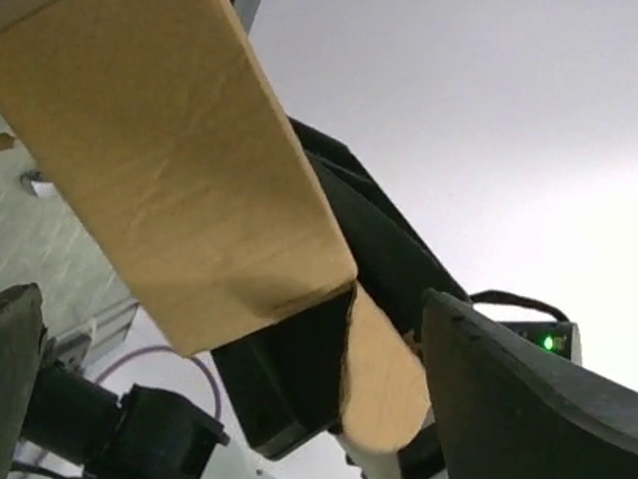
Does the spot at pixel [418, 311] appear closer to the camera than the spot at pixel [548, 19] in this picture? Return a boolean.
True
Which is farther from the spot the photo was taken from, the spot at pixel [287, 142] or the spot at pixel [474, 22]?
The spot at pixel [474, 22]
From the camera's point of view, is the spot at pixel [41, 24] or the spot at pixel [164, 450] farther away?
The spot at pixel [164, 450]
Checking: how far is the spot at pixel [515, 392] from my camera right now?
0.099 metres
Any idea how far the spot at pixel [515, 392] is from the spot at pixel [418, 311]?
0.154 metres
